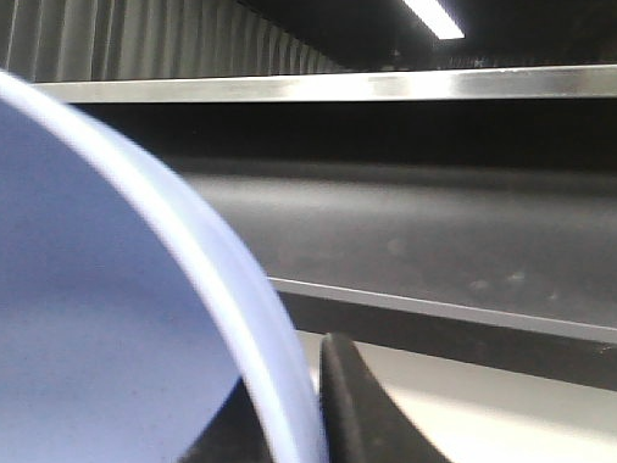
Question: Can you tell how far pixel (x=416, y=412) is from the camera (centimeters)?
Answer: 35.0 cm or so.

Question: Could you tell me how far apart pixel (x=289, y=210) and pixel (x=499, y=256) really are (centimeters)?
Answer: Looks like 11.8 cm.

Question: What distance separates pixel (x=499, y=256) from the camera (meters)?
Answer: The camera is 0.291 m from pixel (x=499, y=256).

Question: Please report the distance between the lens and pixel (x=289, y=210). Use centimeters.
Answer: 34.2 cm from the camera.

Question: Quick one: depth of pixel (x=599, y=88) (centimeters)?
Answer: The camera is 22.6 cm from pixel (x=599, y=88).

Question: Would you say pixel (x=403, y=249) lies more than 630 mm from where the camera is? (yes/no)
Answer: no

